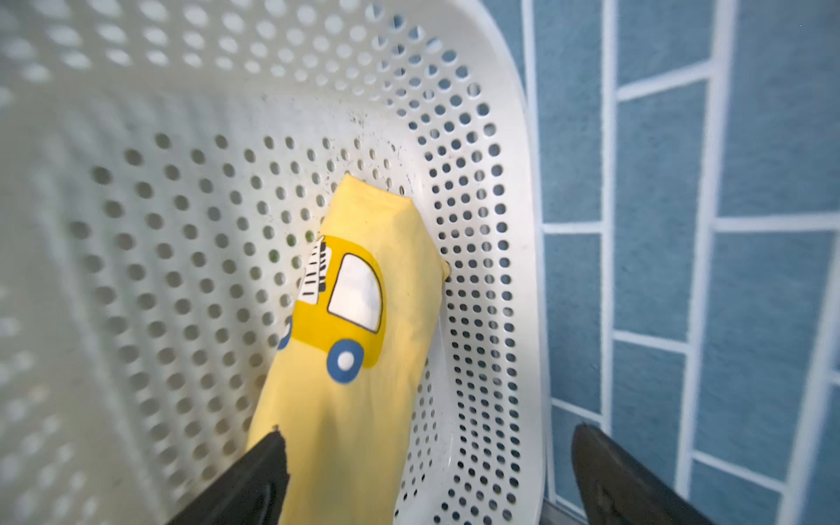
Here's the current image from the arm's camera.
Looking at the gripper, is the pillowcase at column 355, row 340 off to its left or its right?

left

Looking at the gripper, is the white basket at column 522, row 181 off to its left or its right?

right

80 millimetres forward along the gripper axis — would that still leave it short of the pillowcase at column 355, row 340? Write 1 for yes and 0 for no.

0

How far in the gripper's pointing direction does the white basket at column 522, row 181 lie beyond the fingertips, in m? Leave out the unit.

0.124

